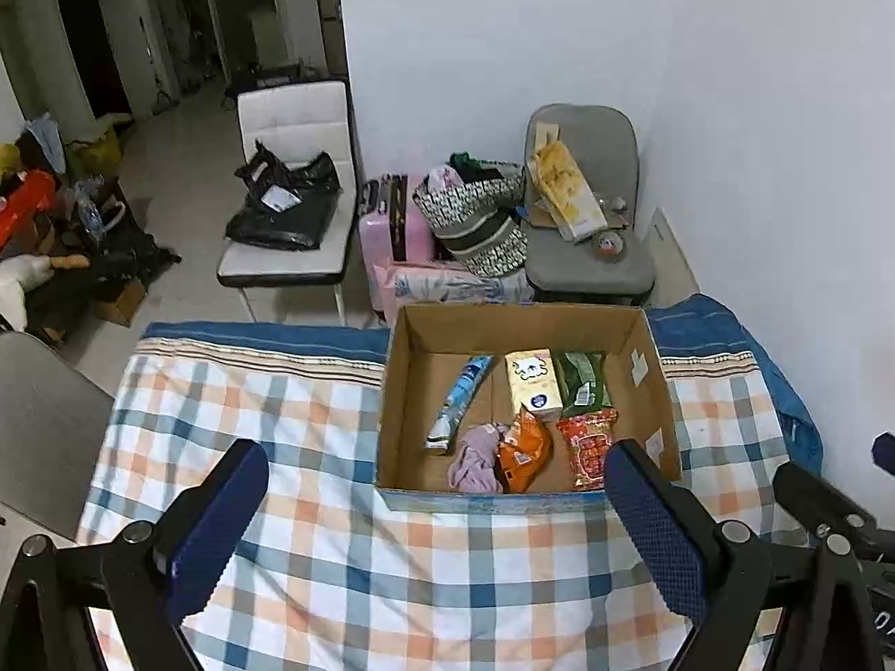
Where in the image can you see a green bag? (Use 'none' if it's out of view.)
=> <582, 379>
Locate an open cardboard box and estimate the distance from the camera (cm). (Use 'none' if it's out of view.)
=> <654, 382>, 47.5 cm
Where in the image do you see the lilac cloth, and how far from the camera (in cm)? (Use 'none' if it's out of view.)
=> <477, 465>, 46.0 cm
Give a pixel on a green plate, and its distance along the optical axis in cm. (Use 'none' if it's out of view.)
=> none
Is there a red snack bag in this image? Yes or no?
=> yes
